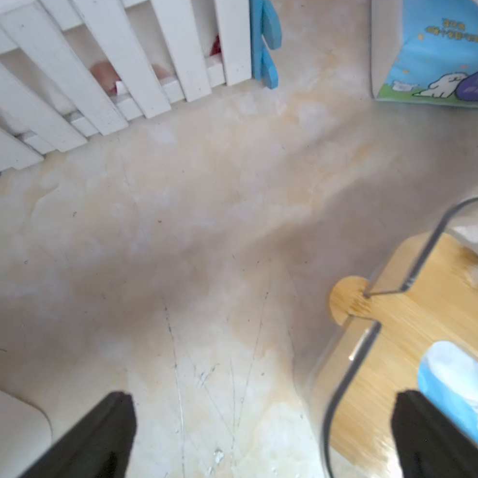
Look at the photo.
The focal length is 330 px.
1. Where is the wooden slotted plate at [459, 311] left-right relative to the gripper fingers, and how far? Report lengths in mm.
88 millimetres right
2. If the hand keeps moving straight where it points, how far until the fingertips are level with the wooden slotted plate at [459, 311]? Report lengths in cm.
5.1 centimetres
